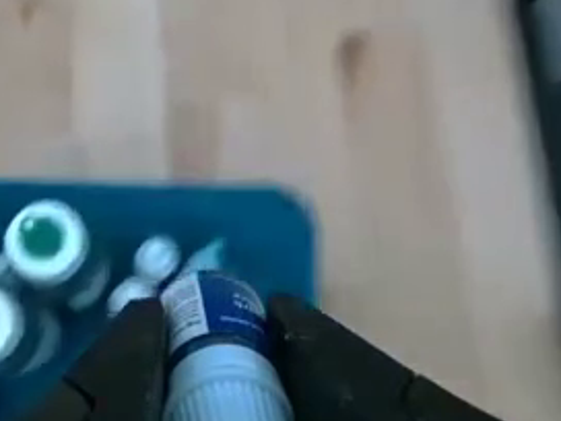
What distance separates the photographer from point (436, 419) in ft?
0.224

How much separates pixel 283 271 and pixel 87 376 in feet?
0.730

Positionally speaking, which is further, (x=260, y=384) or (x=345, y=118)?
(x=345, y=118)

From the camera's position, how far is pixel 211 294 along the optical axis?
9.9 cm

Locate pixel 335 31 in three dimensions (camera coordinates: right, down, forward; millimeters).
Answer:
(27, -92, 356)

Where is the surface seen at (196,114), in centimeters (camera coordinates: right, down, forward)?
(-4.2, -4.8, 33.5)

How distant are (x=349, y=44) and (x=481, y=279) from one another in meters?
0.132

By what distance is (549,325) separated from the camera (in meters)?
0.330

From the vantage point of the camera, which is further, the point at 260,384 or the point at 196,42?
the point at 196,42

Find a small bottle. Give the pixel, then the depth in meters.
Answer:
(221,376), 0.082 meters

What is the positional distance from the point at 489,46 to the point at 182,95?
15.8 centimetres

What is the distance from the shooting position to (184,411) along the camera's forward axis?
0.078 meters

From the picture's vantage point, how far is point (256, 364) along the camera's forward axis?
0.281 feet

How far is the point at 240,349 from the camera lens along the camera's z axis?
0.088 meters

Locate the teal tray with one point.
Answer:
(275, 234)

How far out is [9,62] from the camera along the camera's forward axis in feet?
1.074

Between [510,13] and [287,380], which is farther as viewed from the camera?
[510,13]

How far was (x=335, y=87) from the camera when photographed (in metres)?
0.348

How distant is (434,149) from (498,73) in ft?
0.177
